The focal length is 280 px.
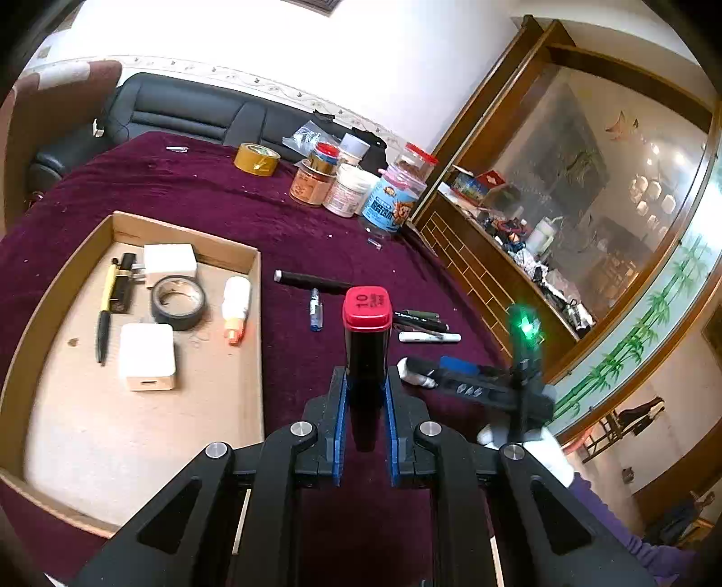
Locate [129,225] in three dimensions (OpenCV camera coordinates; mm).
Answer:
(-268, -92, 226)

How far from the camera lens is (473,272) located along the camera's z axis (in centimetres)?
120.1

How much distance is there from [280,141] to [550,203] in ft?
4.675

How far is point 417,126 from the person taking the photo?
5.384 feet

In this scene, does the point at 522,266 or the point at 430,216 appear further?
the point at 430,216

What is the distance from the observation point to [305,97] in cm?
131.5

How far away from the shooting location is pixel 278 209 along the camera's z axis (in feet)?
1.605

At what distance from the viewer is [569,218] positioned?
956mm

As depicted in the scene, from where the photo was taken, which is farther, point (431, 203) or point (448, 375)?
point (431, 203)

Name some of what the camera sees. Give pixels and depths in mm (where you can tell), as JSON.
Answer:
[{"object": "white glue bottle", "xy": [236, 307], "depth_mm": 249}, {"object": "yellow-and-black pen", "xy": [106, 307]}, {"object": "yellow tape roll", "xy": [256, 159], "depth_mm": 540}, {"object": "red cap", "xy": [367, 307], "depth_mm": 86}, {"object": "purple-covered table", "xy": [203, 194], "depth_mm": 396}, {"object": "cardboard tray", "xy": [254, 343], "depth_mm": 222}]

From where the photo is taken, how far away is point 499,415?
0.236 m

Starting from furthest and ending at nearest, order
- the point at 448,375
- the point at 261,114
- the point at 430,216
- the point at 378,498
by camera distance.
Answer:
the point at 430,216
the point at 261,114
the point at 448,375
the point at 378,498

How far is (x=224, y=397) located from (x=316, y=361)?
109mm

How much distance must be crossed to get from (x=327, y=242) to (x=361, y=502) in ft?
1.361

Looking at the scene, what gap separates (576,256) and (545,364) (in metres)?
0.491

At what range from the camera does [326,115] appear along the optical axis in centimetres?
138.6

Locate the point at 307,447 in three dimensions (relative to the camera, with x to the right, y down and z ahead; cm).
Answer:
(-1.6, 4.1, 7.1)

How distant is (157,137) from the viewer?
0.463 m
